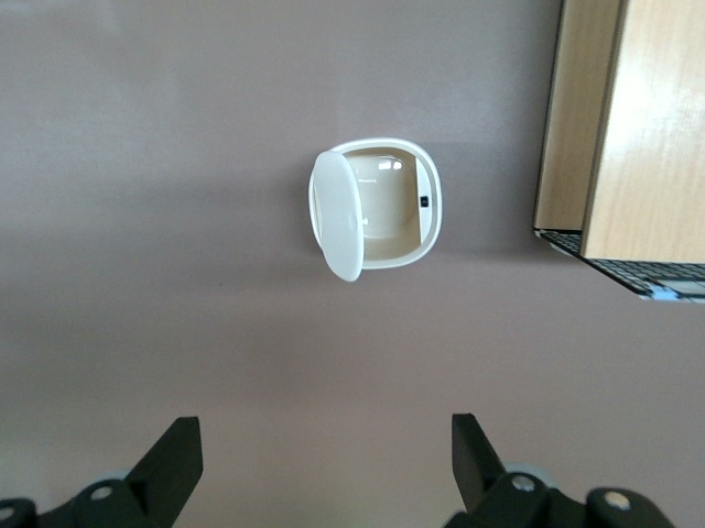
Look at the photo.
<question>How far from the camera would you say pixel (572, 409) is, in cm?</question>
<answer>60.8 cm</answer>
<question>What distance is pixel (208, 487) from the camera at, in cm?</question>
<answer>70.1 cm</answer>
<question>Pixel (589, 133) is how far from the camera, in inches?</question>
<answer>19.6 in</answer>
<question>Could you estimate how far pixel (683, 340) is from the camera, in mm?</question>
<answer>570 mm</answer>
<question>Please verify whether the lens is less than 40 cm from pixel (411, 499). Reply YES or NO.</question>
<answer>NO</answer>
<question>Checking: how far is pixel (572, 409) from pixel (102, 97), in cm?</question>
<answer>77.9 cm</answer>
